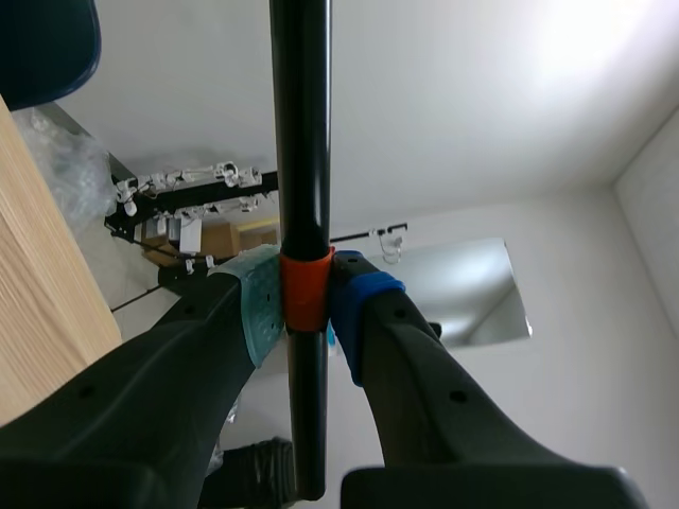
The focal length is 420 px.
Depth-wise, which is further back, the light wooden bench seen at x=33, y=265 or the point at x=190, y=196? The point at x=190, y=196.
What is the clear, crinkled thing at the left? It is a clear plastic bag or wrapping.
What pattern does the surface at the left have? Wood grain
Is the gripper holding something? Yes, it is holding a black rod.
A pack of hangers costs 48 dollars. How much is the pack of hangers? 48 dollars
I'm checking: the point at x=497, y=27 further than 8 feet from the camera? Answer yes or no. No.
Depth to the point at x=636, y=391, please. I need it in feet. 6.6 feet.
